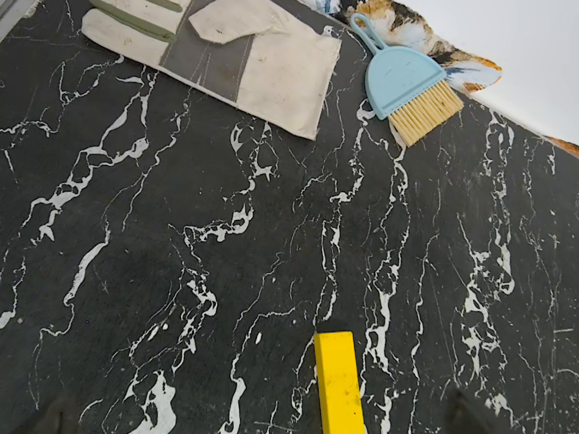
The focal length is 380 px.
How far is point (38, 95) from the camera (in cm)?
31.7
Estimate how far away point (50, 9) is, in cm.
34.6
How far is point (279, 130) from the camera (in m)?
0.37
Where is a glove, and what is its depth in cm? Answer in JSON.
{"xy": [176, 16], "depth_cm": 37.2}
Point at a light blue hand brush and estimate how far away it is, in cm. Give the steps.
Location: (408, 90)
Edge pixels: (354, 13), (434, 127)
Size in the image = sqrt((434 - 354)^2 + (127 - 13)^2) = 139 px
Physical size: about 16.2 cm
Distance = focal length * physical size / size in the image = 380 * 16.2 / 139 = 44.3 cm
